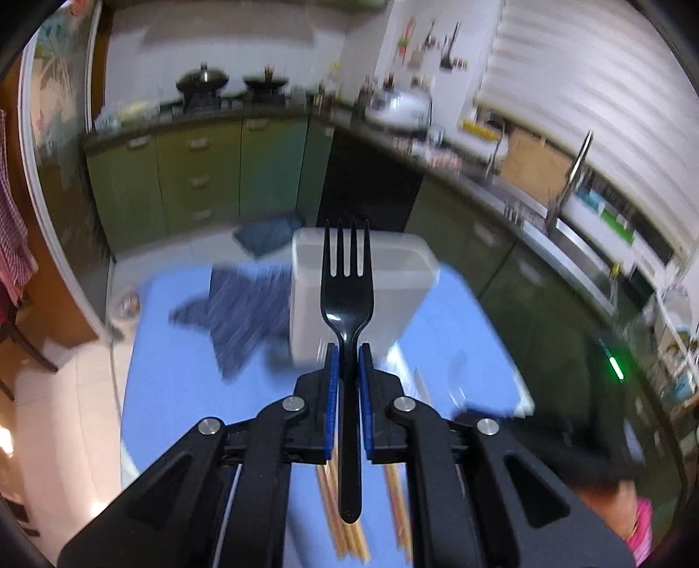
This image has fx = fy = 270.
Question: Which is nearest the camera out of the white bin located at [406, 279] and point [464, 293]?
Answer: The white bin located at [406, 279] sits closer.

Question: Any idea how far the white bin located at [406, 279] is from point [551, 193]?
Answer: Straight line: 106.2 centimetres.

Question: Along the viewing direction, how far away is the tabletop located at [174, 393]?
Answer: 25.9 centimetres or so.

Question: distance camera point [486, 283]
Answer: 79.6 centimetres from the camera.

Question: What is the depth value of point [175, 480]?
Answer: 4.5 centimetres from the camera.

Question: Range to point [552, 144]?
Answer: 88.0 centimetres, roughly.

